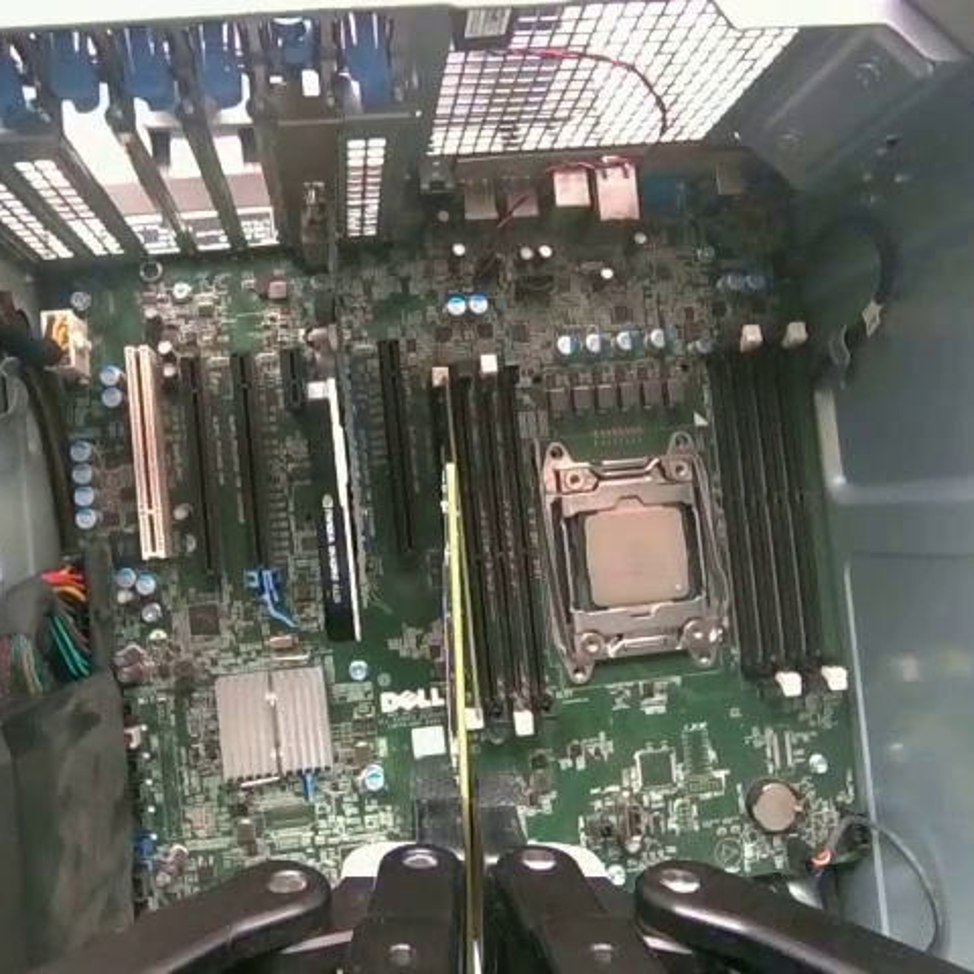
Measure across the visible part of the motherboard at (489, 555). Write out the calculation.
True size ≈ 31.1 cm
Opposite edges: (99, 597), (822, 520)
Size in pixels = √((822 - 99)² + (597 - 520)²) = 727 px
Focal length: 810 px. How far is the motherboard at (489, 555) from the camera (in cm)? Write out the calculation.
Depth = focal length · true size / size in pixels = 810 · 31.1 / 727 = 34.7 cm
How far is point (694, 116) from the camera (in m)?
0.30
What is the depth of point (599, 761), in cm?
34.4
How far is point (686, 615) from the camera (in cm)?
34.2
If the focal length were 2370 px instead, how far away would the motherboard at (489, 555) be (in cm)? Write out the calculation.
Depth = focal length · true size / size in pixels = 2370 · 31.1 / 727 = 101.4 cm
